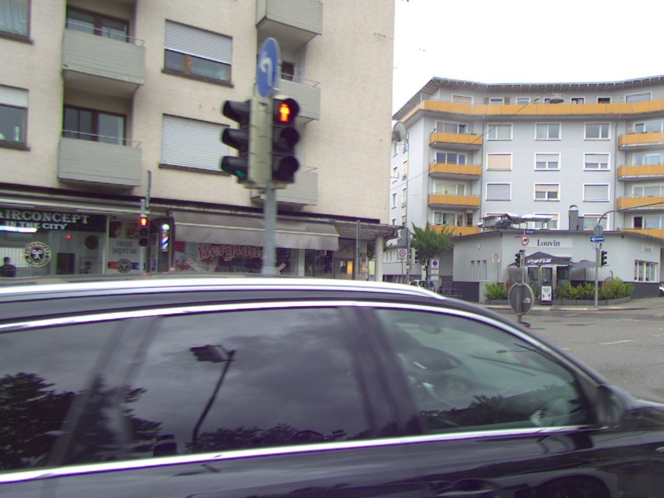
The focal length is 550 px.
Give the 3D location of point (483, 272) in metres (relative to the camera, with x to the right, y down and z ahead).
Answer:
(10.80, 1.62, 38.56)

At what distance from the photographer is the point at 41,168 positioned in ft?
53.4

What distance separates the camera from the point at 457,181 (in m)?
52.8

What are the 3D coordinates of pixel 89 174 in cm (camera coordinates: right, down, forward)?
(-663, -195, 1589)

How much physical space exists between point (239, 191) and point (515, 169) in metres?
39.0

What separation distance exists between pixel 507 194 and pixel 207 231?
4007 centimetres

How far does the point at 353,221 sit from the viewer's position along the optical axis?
69.7 ft

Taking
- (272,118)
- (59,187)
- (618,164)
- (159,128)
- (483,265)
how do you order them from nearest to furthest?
(272,118) → (59,187) → (159,128) → (483,265) → (618,164)

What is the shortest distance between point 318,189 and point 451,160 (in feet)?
109

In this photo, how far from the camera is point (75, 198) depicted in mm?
16520

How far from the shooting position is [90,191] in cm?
1717

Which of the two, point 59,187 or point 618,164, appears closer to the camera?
point 59,187

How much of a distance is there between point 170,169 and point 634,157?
51.0 meters

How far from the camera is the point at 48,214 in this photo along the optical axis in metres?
16.5

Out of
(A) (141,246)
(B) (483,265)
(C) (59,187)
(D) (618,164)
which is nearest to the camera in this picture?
(C) (59,187)

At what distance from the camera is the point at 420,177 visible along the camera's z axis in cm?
5188

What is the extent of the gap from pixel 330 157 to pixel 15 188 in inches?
394

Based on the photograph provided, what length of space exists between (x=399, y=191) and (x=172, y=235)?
41.9 m

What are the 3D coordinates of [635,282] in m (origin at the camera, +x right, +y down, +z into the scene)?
(20.84, 2.21, 36.33)

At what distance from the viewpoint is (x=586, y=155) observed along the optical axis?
166 feet

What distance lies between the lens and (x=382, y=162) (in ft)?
72.0

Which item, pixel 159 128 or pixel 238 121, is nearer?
pixel 238 121

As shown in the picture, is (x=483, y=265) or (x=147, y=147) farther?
(x=483, y=265)
